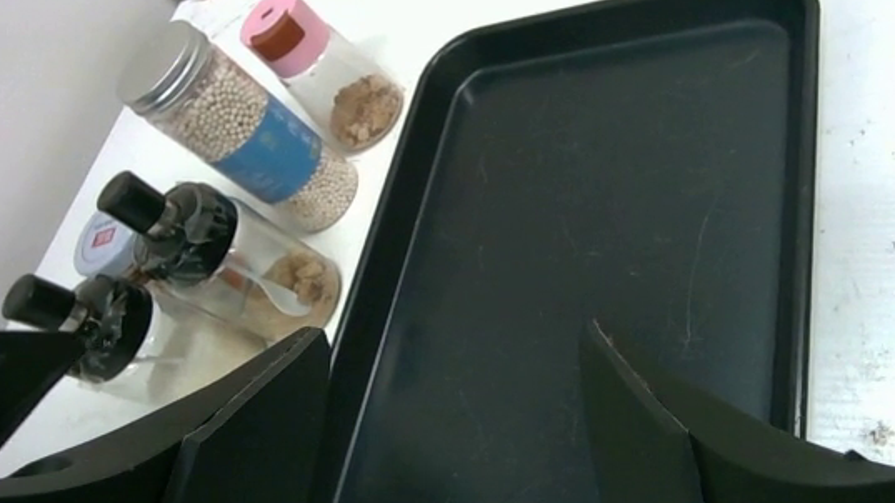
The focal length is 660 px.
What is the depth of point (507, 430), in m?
0.319
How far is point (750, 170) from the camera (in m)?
0.317
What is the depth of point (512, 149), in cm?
40.2
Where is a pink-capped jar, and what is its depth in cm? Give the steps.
Position in the image: (344, 90)
Edges: (257, 5), (386, 133)
Size in the image = √((386 - 257)² + (133 - 5)²) = 182 px
Real size ≈ 11.7 cm
Distance from the camera = focal length × real size / size in the image = 660 × 11.7 / 182 = 42.4 cm
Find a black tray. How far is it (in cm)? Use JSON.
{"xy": [602, 160], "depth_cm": 36.4}
